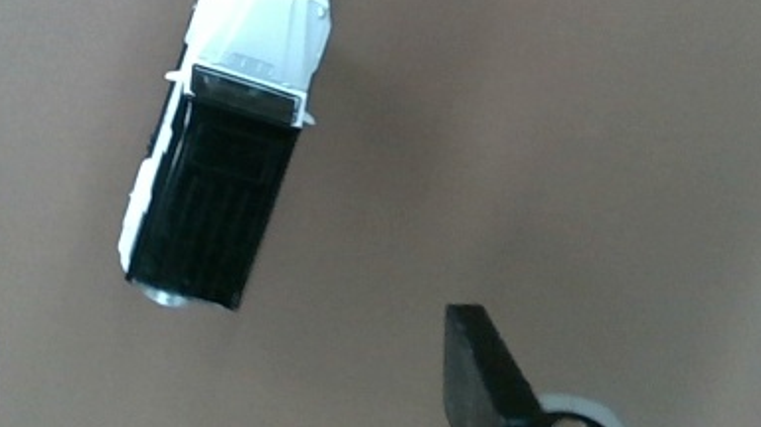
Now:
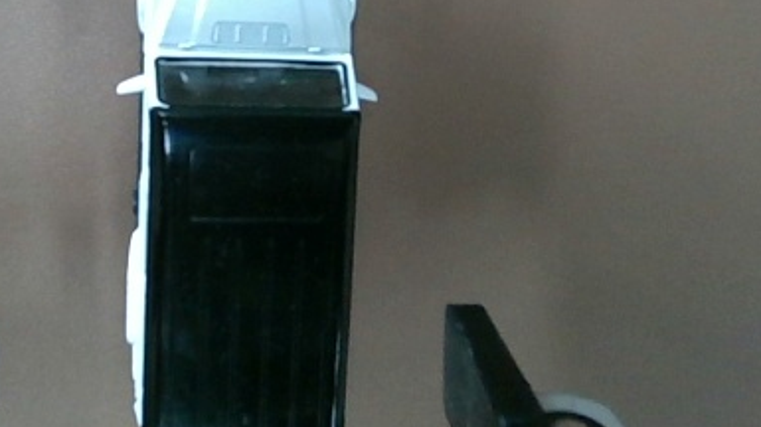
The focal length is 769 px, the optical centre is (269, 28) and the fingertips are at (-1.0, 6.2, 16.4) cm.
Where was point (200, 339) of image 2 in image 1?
[175, 229]
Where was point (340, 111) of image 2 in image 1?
[289, 125]
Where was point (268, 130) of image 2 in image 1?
[246, 124]
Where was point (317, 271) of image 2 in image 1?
[250, 211]
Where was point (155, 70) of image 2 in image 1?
[191, 71]
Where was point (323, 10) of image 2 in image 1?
[297, 63]
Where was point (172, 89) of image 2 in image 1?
[198, 85]
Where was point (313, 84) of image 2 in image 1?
[278, 104]
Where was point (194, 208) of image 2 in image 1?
[193, 156]
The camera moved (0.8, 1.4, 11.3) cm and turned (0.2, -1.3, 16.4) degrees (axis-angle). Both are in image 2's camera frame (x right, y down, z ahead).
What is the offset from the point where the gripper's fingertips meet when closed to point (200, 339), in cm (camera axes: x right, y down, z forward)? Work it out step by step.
In image 1: (175, 229)
Lens distortion: small
With the camera's turn undone = (175, 229) rotated by (-0.2, 1.3, -16.4) degrees = (253, 247)
Disparity in y = 247 − 339 = -92 px
Pixels from centre = 247 − 28 = 219 px
Depth = (focal length × move down − pixels from centre × move ahead) / disparity = (769 × 1.4 − 219 × 11.3) / (-92) = (1076.6 − 2474.7) / (-92) = -1398.1 / (-92) = 15.2 cm
Right of the camera = (x − centre x) × depth / focal length = (200 − 269) × 15.2 / 769 = -1.4 cm
Down from the camera = (y − centre y) × depth / focal length = (339 − 28) × 15.2 / 769 = 6.1 cm
Offset = (right, down, depth) − fingertips = (-1.4, 6.1, 15.2) − (-1.0, 6.2, 16.4) = (-0.4, -0.1, -1.2) cm
If I closed now, would that point be between the fingertips? yes
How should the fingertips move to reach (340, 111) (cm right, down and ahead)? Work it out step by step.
In image 1: (289, 125)
Lens distortion: small
With the camera's turn undone = (289, 125) rotated by (-0.2, 1.3, -16.4) degrees = (333, 116)
Disparity in x = 333 − 340 = -7 px, too small to triangulate
Depth ≈ 15.6 cm
Right of the camera = (x − centre x) × depth / focal length = (340 − 269) × 15.6 / 769 = 1.4 cm
Down from the camera = (y − centre y) × depth / focal length = (111 − 28) × 15.6 / 769 = 1.7 cm
Offset = (right, down, depth) − fingertips = (1.4, 1.7, 15.6) − (-1.0, 6.2, 16.4) = (2.4, -4.5, -0.8) cm
If I closed now, would that point be between the fingertips? no
